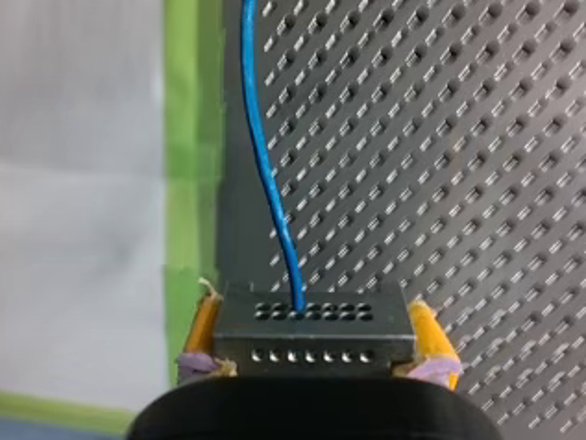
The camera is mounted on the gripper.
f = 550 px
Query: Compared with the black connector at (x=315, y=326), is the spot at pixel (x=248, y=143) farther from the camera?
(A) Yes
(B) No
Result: A
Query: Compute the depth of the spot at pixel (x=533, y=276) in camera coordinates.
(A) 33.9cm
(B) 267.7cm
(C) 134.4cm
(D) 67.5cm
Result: A
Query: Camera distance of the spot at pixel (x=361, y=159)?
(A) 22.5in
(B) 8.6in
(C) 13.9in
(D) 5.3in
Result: C
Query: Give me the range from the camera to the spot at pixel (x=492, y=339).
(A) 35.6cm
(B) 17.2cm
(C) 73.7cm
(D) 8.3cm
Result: A
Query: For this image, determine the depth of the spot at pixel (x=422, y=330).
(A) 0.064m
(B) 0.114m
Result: B
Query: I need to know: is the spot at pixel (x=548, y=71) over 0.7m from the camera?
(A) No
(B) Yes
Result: A
